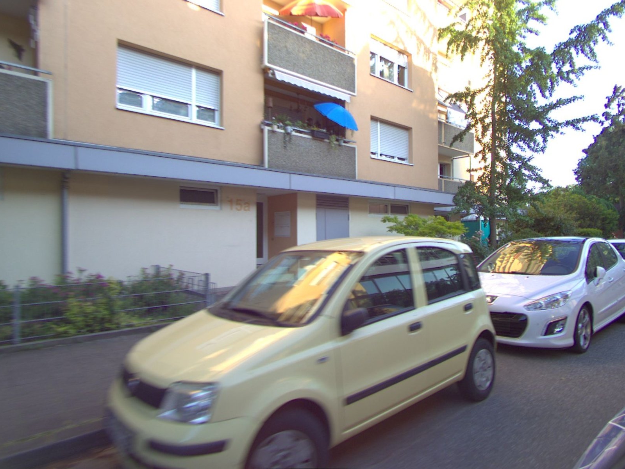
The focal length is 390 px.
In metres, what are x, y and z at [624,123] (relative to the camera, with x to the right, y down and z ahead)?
(38.70, -13.25, 48.28)

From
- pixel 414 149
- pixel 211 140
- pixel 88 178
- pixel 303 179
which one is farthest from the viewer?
pixel 414 149

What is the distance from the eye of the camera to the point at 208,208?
9482 mm

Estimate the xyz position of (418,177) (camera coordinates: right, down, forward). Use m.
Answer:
(4.13, -2.13, 15.06)

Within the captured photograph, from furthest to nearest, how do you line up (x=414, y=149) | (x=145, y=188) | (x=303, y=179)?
1. (x=414, y=149)
2. (x=303, y=179)
3. (x=145, y=188)

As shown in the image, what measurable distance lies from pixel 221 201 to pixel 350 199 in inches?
183

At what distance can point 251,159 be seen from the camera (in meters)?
10.2

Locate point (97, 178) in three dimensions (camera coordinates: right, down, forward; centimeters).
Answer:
(-442, -112, 792)

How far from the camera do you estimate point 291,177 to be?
1017 cm

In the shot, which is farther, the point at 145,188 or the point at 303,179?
the point at 303,179

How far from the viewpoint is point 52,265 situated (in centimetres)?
741

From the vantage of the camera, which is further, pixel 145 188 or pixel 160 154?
pixel 145 188

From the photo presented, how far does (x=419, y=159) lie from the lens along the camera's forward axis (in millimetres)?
15049

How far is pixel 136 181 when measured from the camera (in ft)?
27.8

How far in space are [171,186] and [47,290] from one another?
4.16 metres

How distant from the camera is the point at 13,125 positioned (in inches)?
262

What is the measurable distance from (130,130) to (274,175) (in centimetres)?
340

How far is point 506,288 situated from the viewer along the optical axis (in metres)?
5.30

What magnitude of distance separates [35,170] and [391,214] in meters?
10.6

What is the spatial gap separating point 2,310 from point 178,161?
400 cm

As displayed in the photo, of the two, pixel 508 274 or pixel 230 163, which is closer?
pixel 508 274

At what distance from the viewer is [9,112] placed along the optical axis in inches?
261

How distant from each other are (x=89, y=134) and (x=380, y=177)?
9013 millimetres
